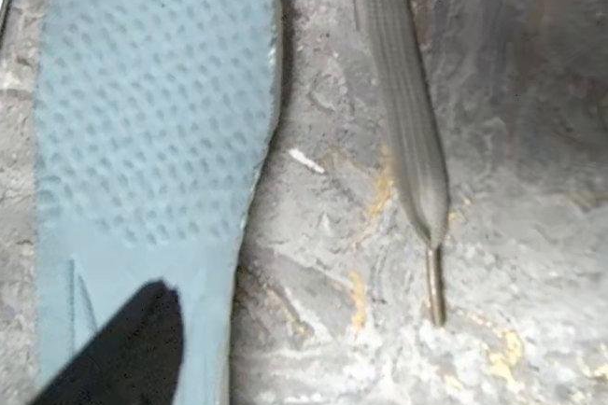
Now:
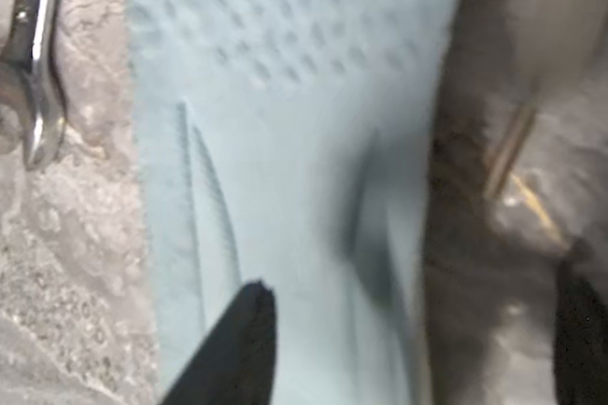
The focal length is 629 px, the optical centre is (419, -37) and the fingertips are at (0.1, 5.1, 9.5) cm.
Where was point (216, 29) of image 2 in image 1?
[100, 207]
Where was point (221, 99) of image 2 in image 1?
[101, 256]
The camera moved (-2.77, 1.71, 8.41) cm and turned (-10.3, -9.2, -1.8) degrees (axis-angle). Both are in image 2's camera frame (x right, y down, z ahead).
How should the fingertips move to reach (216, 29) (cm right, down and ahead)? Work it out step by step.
In image 1: (100, 207)
Lens distortion: small, but non-square pixels can throw off triangulation
Estimated depth ≈ 12.1 cm
Right of the camera = (x − centre x) × depth / focal length = (216 − 419) × 12.1 / 629 = -3.9 cm
Down from the camera = (y − centre y) × depth / focal length = (29 − (-37)) × 12.1 / 629 = 1.3 cm
From the fingertips = (right, down, depth) − fingertips = (-3.9, 1.3, 12.1) − (0.1, 5.1, 9.5) = (-4.0, -3.8, 2.6) cm
Between the fingers? no
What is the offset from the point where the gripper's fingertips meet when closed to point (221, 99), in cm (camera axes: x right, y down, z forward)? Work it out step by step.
In image 1: (101, 256)
Lens distortion: small
Corrected for the turn = (101, 256) rotated by (10.3, 9.2, 1.8) degrees = (228, 107)
Disparity in y = 107 − 99 = 8 px, too small to triangulate
Estimated depth ≈ 12.3 cm
Right of the camera ≈ -3.9 cm
Down from the camera ≈ 2.5 cm
From the fingertips = (right, down, depth) − fingertips = (-3.9, 2.5, 12.3) − (0.1, 5.1, 9.5) = (-4.0, -2.6, 2.8) cm
Between the fingers? no
